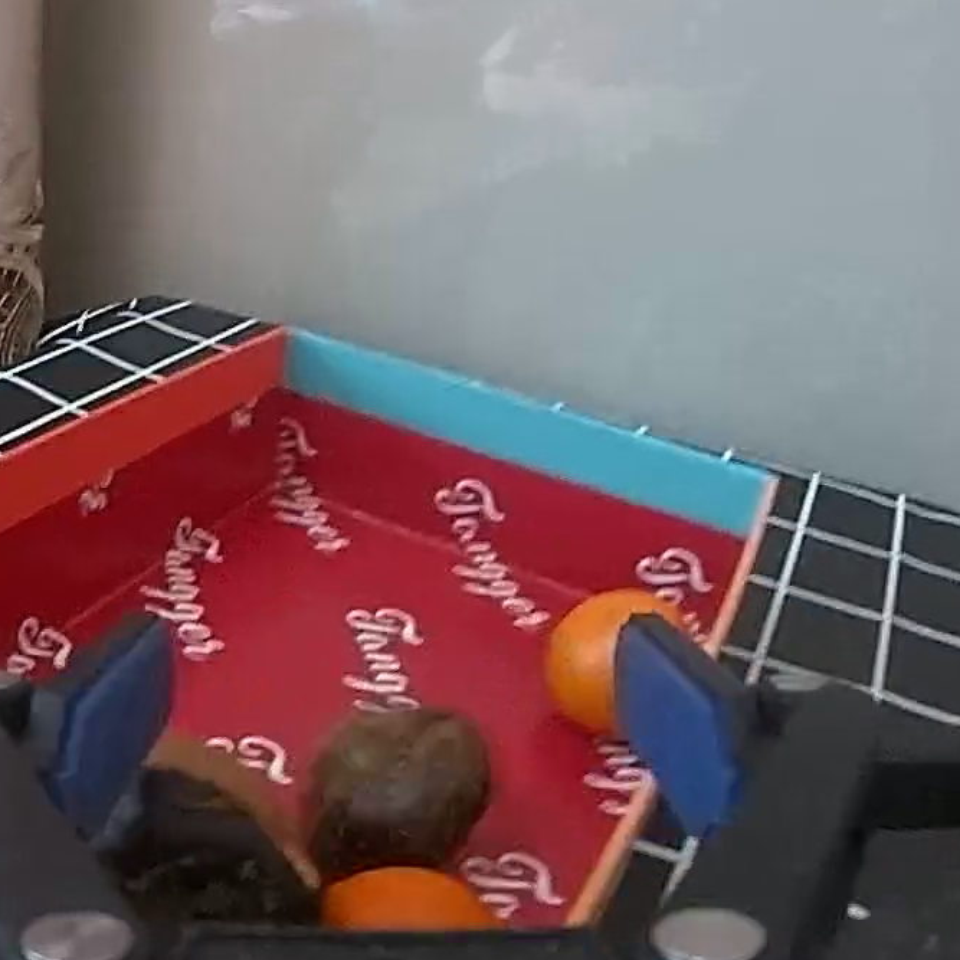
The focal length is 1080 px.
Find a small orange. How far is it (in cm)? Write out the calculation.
Position in the image: (577, 662)
Endpoints: (560, 711), (643, 590)
Span in the image = √((643 - 560)² + (711 - 590)²) = 147 px
Physical span ≈ 3.8 cm
Distance from the camera = focal length × physical span / span in the image = 1080 × 3.8 / 147 = 27.9 cm
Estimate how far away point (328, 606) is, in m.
0.312
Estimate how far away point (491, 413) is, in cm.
33.2
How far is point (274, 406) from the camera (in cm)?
35.9
